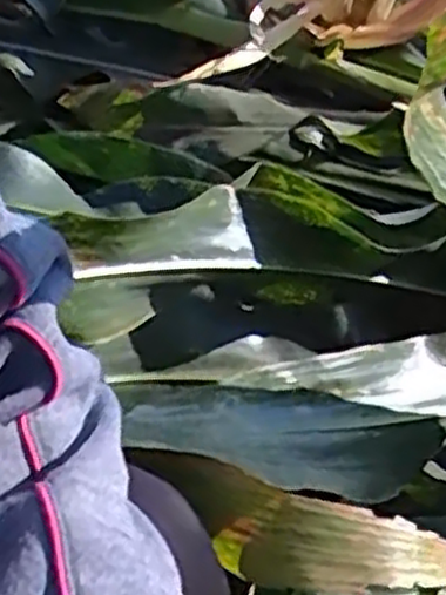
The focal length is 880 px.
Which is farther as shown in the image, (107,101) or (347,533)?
(107,101)

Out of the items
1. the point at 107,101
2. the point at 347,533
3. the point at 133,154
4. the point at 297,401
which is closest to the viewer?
the point at 347,533

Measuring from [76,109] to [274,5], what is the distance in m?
0.265

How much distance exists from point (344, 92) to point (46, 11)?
13.16 inches

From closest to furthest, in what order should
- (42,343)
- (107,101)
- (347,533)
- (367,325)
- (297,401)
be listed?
(42,343) < (347,533) < (297,401) < (367,325) < (107,101)

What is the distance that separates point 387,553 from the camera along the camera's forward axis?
1.332ft

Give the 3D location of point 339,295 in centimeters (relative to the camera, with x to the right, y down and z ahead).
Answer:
(8.0, -0.2, 60.3)

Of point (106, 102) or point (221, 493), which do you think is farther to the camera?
point (106, 102)

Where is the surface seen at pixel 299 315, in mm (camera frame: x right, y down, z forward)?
(53, 12, 610)

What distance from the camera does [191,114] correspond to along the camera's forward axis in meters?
0.774

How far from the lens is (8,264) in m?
0.251

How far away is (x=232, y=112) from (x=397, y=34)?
0.282m

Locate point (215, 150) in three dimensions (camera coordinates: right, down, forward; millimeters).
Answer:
(-7, -127, 747)

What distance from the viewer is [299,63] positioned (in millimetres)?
920

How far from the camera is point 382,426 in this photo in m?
0.531

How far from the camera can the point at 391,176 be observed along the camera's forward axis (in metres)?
0.790

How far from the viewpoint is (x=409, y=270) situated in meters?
0.606

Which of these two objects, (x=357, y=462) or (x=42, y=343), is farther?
(x=357, y=462)

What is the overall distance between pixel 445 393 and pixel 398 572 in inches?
7.56

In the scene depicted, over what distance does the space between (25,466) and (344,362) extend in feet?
0.884

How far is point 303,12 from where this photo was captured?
90.9cm

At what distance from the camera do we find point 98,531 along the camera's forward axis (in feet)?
0.857

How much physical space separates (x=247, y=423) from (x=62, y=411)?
7.38 inches
